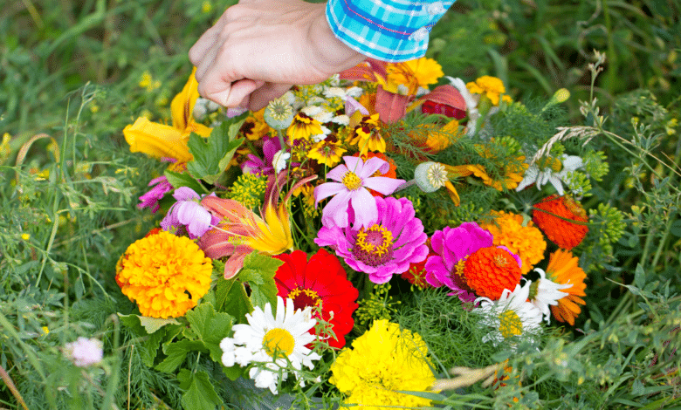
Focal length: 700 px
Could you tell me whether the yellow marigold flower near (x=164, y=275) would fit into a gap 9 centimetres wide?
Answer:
Yep.
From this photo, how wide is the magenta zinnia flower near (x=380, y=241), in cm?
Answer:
Approx. 7.6 centimetres.
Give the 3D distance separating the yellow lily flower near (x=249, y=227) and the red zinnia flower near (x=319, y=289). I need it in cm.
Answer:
Approx. 6.5 centimetres.
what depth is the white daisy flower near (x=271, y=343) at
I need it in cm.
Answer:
Approx. 45.5 centimetres.
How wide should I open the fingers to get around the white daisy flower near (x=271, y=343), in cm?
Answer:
Approx. 6.6 centimetres.
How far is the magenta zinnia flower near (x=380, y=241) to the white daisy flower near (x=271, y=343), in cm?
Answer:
Approx. 10.1 centimetres.
